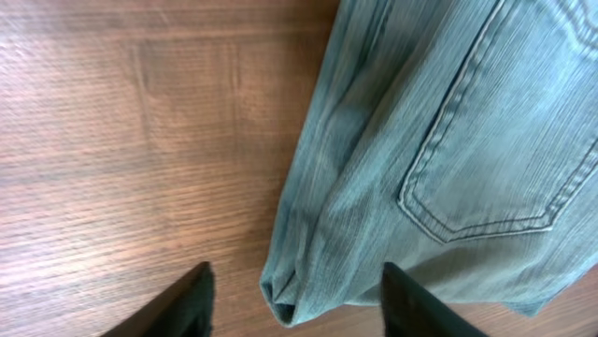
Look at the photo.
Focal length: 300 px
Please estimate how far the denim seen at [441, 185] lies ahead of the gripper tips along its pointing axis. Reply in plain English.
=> I'd say 0.067 metres.
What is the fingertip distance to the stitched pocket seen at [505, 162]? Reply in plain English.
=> The stitched pocket seen at [505, 162] is 0.144 metres away.
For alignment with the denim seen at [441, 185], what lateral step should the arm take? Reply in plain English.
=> Estimate: 0.075 metres to the right.
